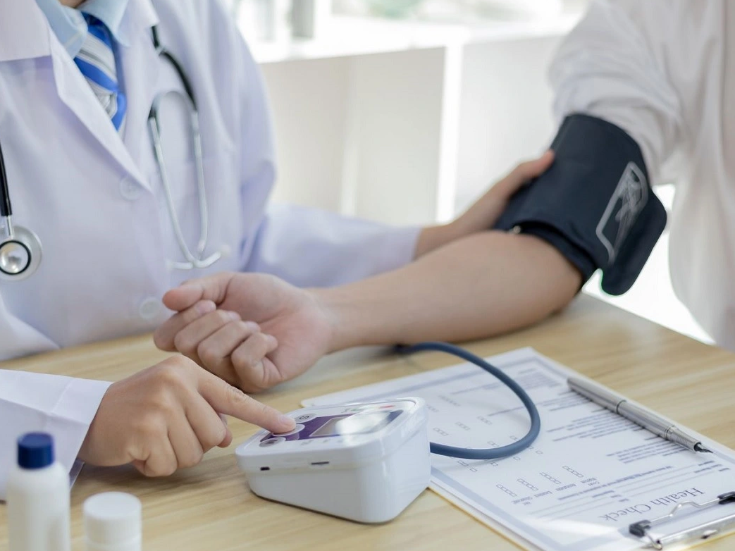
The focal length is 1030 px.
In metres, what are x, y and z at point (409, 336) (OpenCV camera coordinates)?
(0.05, 0.07, 1.22)

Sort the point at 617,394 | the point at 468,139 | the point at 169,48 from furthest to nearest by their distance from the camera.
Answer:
1. the point at 468,139
2. the point at 169,48
3. the point at 617,394

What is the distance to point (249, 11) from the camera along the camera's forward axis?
217cm

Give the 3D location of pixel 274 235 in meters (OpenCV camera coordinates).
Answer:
(-0.13, -0.06, 1.45)

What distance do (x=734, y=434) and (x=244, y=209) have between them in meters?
0.72

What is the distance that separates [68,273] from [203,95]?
0.30 m

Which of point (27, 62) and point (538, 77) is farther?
point (538, 77)

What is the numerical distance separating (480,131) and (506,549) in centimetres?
186

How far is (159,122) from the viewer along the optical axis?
1.28 meters

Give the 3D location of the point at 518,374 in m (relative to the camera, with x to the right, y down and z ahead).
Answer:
(0.17, 0.11, 1.15)

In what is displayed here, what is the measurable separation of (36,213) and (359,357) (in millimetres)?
398

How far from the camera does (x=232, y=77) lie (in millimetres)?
1363

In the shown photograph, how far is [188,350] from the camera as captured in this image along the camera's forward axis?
108 centimetres

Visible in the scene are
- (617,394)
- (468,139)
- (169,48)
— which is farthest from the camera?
(468,139)

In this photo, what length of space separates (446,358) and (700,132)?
1.85 feet

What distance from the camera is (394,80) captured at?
2352 millimetres

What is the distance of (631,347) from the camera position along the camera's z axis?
48.7 inches

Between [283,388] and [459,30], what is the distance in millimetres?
1468

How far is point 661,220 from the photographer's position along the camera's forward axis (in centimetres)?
142

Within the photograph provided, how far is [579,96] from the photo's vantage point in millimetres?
1440

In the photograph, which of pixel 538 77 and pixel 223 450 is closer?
pixel 223 450

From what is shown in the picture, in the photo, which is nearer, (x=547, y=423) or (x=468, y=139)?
(x=547, y=423)

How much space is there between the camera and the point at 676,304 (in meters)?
2.59
